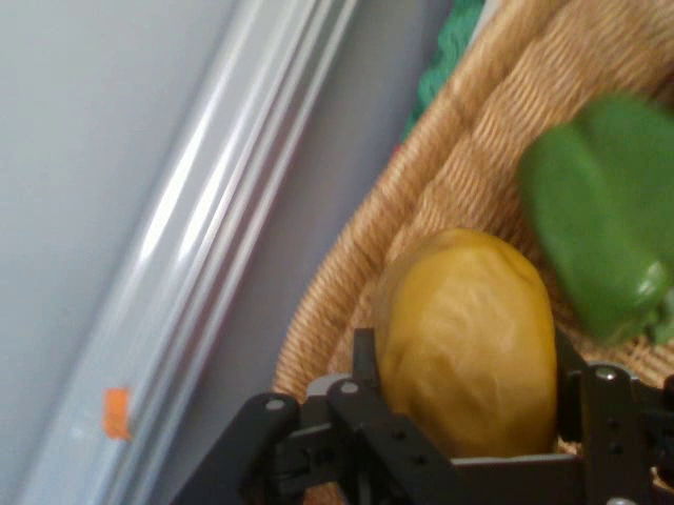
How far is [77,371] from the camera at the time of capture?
0.41m

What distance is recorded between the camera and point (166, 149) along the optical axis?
0.43 m

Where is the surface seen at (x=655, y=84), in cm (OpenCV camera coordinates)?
(13.7, -7.2, 27.7)

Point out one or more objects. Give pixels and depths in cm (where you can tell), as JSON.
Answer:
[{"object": "lemon", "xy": [470, 342]}, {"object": "pepper", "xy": [599, 237], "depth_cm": 21.7}]

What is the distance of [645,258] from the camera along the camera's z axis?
0.21 metres

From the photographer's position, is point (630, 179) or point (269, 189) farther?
point (269, 189)

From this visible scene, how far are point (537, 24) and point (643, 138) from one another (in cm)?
7.4

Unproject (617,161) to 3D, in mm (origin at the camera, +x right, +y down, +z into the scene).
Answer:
(98, -32, 224)

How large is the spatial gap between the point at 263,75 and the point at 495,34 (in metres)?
0.20

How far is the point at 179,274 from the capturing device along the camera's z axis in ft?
1.34

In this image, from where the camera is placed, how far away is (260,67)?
412 millimetres

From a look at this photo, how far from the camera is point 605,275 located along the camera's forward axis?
21.3cm

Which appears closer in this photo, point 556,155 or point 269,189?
point 556,155

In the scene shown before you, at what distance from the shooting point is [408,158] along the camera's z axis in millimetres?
248

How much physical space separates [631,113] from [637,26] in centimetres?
6.6

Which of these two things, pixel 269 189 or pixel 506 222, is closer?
pixel 506 222

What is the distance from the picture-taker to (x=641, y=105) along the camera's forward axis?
0.751ft

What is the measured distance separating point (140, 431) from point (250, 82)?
0.768 ft
